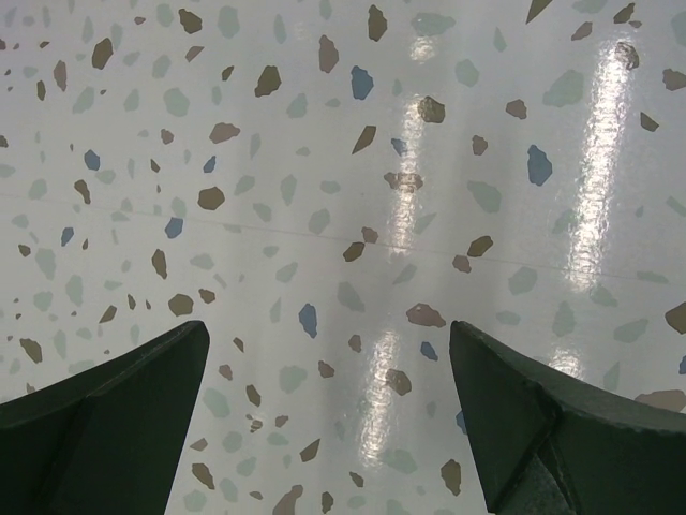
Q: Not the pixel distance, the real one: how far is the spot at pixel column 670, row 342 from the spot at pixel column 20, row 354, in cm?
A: Approximately 41.4cm.
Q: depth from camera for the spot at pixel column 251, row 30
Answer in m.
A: Approximately 0.245m.
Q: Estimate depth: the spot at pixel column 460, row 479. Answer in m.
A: Approximately 0.221m.
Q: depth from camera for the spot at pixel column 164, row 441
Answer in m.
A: Approximately 0.112m.
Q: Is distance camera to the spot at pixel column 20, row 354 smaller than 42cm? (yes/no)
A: Yes.
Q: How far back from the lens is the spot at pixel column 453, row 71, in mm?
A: Approximately 213mm.
